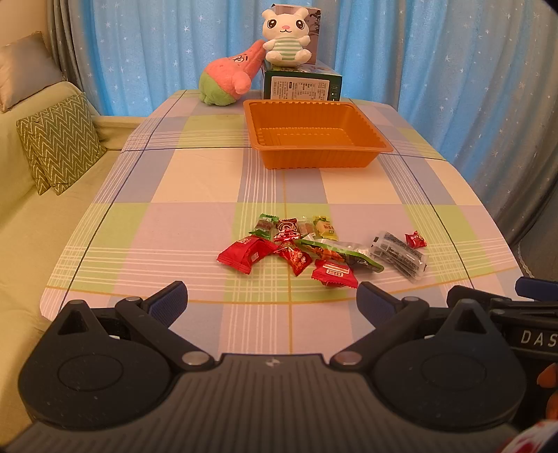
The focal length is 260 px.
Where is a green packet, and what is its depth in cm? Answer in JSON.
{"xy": [353, 253], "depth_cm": 31.1}
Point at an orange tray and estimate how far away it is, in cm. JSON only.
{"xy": [293, 134], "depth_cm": 57.8}
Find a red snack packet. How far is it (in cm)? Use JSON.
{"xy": [332, 274], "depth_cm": 27.9}
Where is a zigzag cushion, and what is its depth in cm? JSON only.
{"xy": [59, 137], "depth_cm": 82.6}
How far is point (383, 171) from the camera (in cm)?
50.7
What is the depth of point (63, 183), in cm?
88.8
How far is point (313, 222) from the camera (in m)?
0.382
